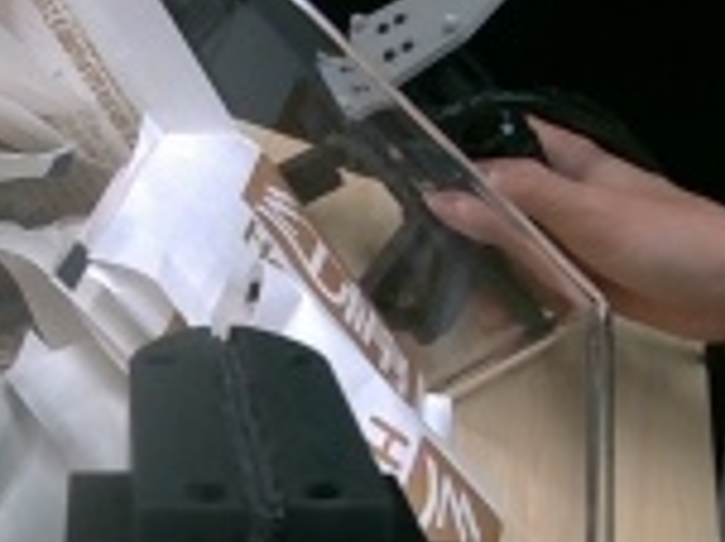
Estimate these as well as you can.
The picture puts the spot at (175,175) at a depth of 5.7 inches.
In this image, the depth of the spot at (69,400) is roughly 3.8 inches.
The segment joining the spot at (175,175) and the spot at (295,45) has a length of 1.3 inches.
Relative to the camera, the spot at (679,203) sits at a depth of 16.9 inches.
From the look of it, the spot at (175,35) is 6.1 inches from the camera.
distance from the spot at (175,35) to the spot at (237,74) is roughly 0.5 inches
